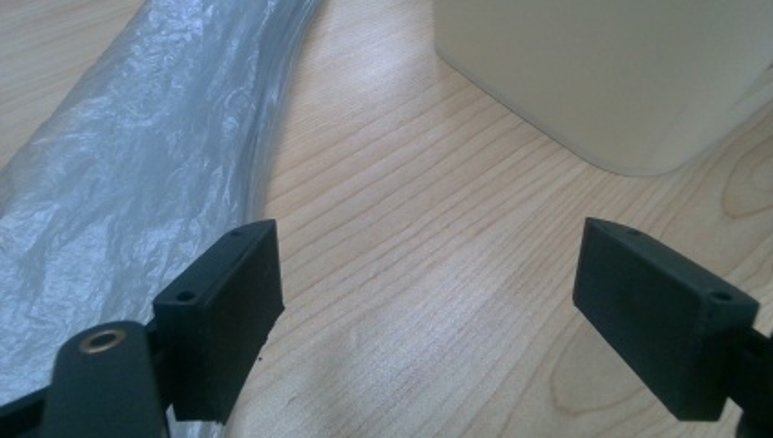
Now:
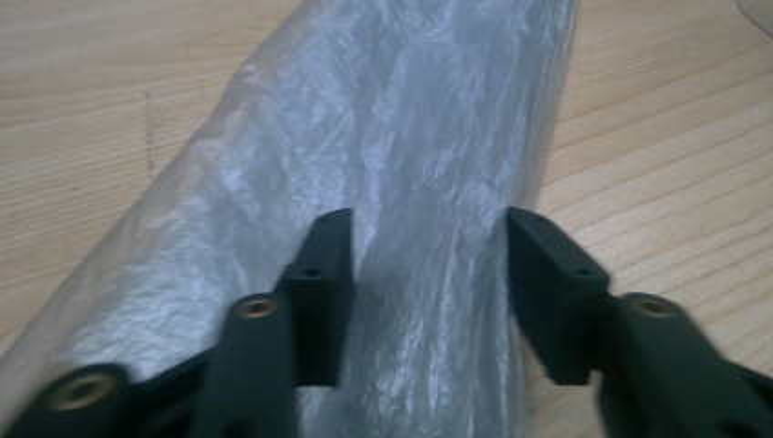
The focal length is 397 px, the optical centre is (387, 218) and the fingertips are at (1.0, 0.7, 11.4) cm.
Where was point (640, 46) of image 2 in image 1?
[353, 96]
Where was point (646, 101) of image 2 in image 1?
[348, 143]
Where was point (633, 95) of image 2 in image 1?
[338, 141]
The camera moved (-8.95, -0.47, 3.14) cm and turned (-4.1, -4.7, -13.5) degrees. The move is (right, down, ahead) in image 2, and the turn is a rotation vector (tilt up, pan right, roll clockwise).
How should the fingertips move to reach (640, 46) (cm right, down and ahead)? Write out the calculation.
Same point in image 1: (353, 96)
Lens distortion: small
Without the rotation = (353, 96) rotated by (4.1, 4.7, 13.5) degrees = (418, 64)
Parallax in x = 418 − 640 = -222 px
Pixels from centre = 418 − 387 = 31 px
Depth = (focal length × move right − pixels from centre × move ahead) / parallax = (397 × (-8.95) − 31 × 3.14) / (-222) = (-3553.15 − 97.34) / (-222) = -3650.49 / (-222) = 16.4 cm
Right of the camera ≈ 10.6 cm
Down from the camera ≈ -7.2 cm
Offset = (right, down, depth) − fingertips = (10.6, -7.2, 16.4) − (1.0, 0.7, 11.4) = (9.6, -7.9, 5.0) cm
If I closed now, would that point be between the fingertips? no
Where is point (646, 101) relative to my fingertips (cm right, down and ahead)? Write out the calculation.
Same point in image 1: (348, 143)
Lens distortion: small
Without the rotation = (348, 143) rotated by (4.1, 4.7, 13.5) degrees = (402, 110)
Parallax in x = 402 − 646 = -244 px
Pixels from centre = 402 − 387 = 15 px
Depth = (focal length × move right − pixels from centre × move ahead) / parallax = (397 × (-8.95) − 15 × 3.14) / (-244) = (-3553.15 − 47.1) / (-244) = -3600.25 / (-244) = 14.8 cm
Right of the camera = (x − centre x) × depth / focal length = (646 − 387) × 14.8 / 397 = 9.7 cm
Down from the camera = (y − centre y) × depth / focal length = (101 − 218) × 14.8 / 397 = -4.4 cm
Offset = (right, down, depth) − fingertips = (9.7, -4.4, 14.8) − (1.0, 0.7, 11.4) = (8.7, -5.1, 3.4) cm
If I closed now, would that point be between the fingertips? no
